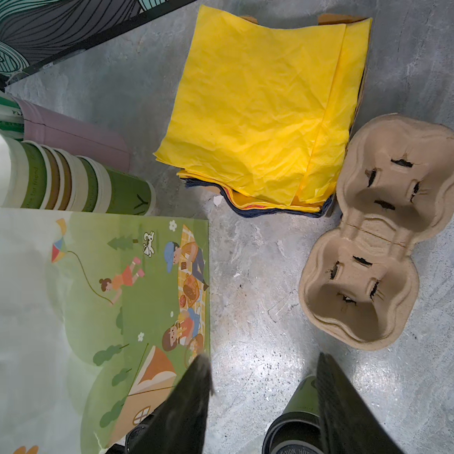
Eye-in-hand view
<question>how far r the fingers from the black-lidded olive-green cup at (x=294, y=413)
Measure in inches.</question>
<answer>7.7</answer>
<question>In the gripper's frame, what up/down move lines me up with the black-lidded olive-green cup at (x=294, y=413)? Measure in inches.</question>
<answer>6.9 down</answer>
